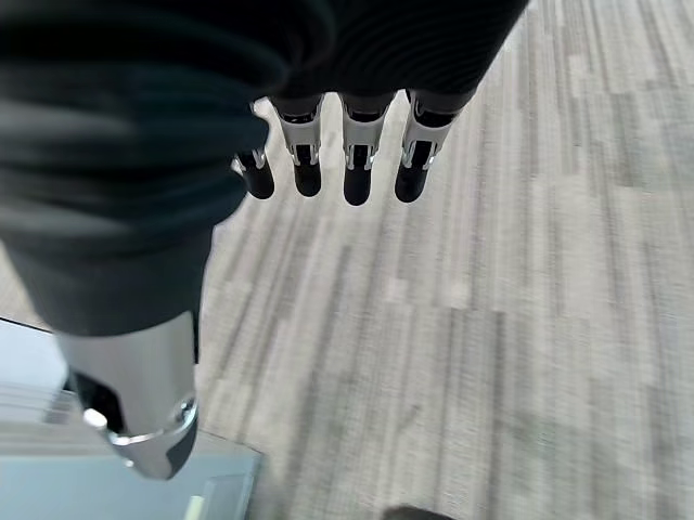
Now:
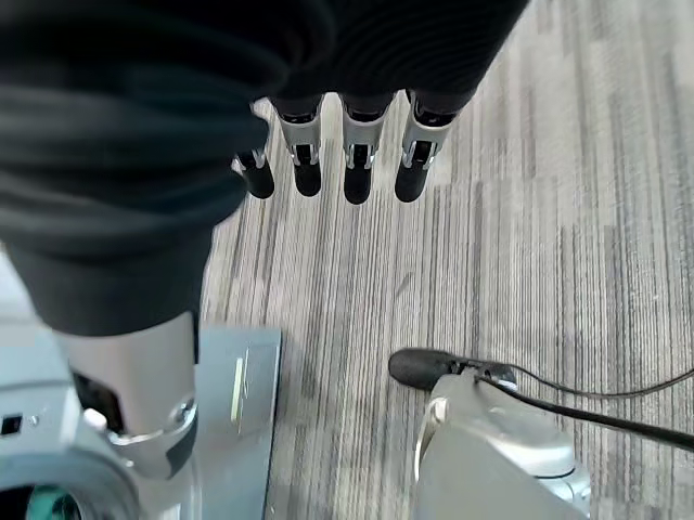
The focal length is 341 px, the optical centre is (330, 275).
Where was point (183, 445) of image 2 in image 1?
on the gripper
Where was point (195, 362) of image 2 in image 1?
on the gripper
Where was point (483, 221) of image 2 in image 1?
[501, 358]
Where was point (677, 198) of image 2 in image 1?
out of view
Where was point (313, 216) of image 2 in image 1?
[317, 323]
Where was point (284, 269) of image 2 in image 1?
[276, 377]
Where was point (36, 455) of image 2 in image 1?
out of view
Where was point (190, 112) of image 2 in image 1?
on the gripper
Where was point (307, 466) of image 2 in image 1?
out of view
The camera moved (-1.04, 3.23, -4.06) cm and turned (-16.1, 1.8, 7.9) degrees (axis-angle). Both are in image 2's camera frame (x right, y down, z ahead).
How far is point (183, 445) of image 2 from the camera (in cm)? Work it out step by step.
In image 1: it moves with the camera, so can't triangulate
Depth ≈ 7.6 cm
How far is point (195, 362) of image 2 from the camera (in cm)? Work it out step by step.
In image 1: it moves with the camera, so can't triangulate
Depth ≈ 7.2 cm
